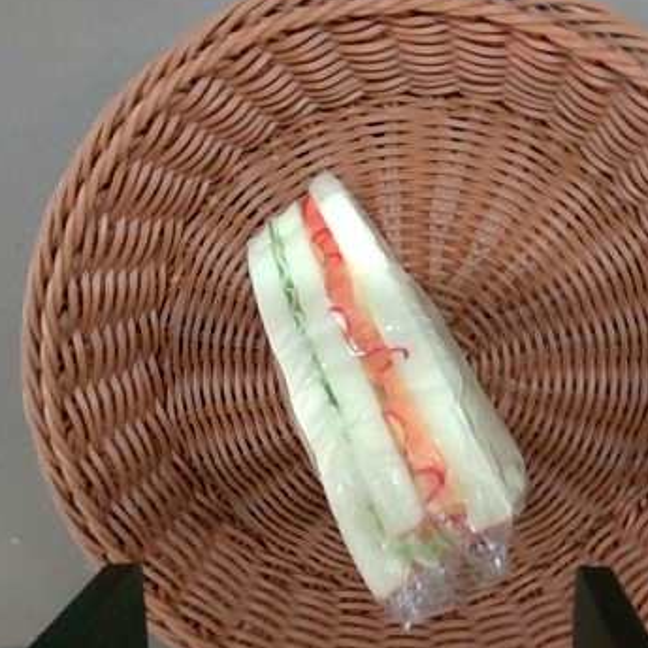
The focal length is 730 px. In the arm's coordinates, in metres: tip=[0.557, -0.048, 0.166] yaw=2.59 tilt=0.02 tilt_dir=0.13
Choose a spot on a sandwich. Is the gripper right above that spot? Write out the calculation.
Sandwich: pixel (379, 400)
Where the gripper would land: (377, 501)
Gap right in the picture ≈ 0.000 m
Gap up in the picture ≈ 0.023 m
Picture right, in the arm's axes = (cos(yaw), sin(yaw)) = (cos(2.59), sin(2.59)) = (-0.852, 0.524)
Picture up, in the arm's axes = (-sin(yaw), cos(yaw)) = (-0.524, -0.852)
Move = gap right × picture right + gap up × picture up = 0.000 × (-0.852, 0.524) + 0.023 × (-0.524, -0.852) = (-0.012, -0.020) m
New position = tip + move = (0.557, -0.048) + (-0.012, -0.020) = (0.545, -0.068) m
Length of the move = √((-0.012)² + (-0.020)²) = 0.023 m
Lined up (within 0.02 m)? 0.023 ≥ 0.02, so no
